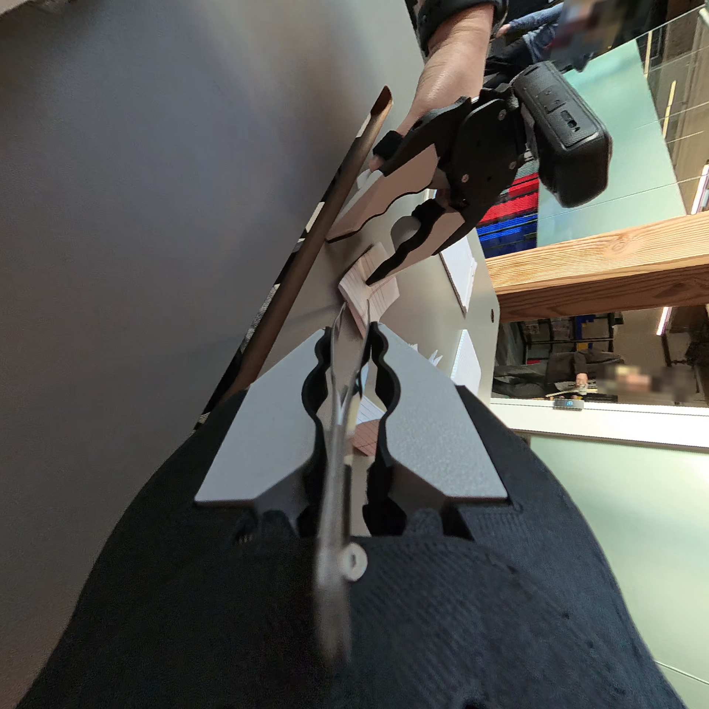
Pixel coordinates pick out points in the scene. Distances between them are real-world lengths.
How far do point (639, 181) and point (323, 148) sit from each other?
355.9 cm

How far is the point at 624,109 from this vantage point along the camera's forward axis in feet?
9.92

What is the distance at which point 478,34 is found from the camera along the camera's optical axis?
0.760 ft

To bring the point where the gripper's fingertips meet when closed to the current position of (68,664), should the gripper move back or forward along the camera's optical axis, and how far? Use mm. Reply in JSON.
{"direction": "back", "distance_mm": 110}

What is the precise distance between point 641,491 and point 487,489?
2.17 m

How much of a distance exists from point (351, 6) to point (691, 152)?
3746 mm

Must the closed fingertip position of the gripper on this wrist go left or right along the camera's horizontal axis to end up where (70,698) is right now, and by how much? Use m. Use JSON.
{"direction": "left", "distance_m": 0.034}

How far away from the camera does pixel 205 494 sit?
0.212 ft

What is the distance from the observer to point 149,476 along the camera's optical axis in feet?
0.47

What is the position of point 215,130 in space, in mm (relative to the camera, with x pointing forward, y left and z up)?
(176, 82, 132)

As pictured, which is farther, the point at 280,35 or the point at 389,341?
the point at 280,35

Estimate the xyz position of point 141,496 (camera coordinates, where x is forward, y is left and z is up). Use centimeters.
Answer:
(6.4, 4.6, -3.1)

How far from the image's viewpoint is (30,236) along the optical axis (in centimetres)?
11.5

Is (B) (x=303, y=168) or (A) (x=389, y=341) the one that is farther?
(B) (x=303, y=168)

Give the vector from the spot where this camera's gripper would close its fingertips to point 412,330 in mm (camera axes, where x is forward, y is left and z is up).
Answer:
(226, -76, 18)

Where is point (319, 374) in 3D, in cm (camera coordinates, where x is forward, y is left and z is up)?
(10.5, 1.2, -0.7)

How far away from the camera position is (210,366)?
0.557 feet

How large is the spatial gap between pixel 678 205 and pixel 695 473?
2.01 m

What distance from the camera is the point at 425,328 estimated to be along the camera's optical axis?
1.359ft

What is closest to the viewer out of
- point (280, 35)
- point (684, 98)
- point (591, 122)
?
point (591, 122)

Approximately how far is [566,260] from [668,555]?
154.7cm

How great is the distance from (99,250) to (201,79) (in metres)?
0.12

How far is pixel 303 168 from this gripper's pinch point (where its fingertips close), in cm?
15.9

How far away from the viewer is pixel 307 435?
7.9cm

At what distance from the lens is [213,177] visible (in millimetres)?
174

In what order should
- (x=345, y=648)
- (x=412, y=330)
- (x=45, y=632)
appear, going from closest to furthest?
(x=345, y=648)
(x=45, y=632)
(x=412, y=330)

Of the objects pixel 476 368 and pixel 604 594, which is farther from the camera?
pixel 476 368
